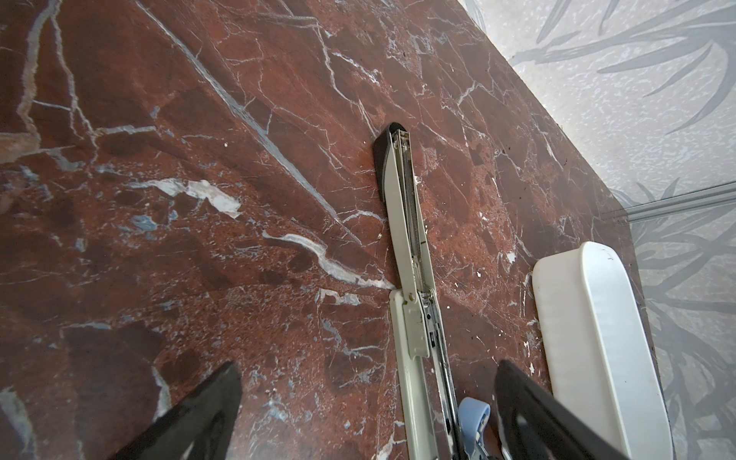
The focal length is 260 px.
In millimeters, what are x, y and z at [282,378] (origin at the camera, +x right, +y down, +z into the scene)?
(-52, 87, 160)

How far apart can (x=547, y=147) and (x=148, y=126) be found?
599 mm

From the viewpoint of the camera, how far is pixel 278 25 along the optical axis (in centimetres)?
22.0

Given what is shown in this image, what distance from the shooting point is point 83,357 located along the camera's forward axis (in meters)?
0.12

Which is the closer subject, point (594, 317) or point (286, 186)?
point (286, 186)

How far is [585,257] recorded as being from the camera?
0.30 metres

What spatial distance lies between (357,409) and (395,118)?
9.79 inches

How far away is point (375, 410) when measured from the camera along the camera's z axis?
0.19 meters

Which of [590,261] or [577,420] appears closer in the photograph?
[577,420]

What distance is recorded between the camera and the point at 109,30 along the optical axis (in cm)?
15.2

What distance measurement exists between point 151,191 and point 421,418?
0.23 m

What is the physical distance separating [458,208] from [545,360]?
0.21m

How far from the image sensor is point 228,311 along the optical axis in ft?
0.50

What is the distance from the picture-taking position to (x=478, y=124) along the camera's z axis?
0.37 metres

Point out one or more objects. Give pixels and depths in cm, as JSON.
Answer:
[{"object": "white tray", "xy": [596, 338], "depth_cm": 26.9}]

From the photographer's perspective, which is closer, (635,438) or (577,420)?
(577,420)

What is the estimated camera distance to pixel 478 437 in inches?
7.21

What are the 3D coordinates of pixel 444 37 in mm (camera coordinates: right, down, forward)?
(113, -260, 375)
